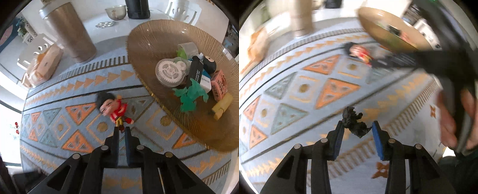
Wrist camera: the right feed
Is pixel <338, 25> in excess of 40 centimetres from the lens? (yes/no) No
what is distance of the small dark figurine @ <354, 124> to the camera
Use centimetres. 11.4
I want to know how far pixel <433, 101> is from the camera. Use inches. 8.0
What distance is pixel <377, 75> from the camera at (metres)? 0.179
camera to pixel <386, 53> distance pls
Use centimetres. 21.2
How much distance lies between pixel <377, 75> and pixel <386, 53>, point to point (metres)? 0.085
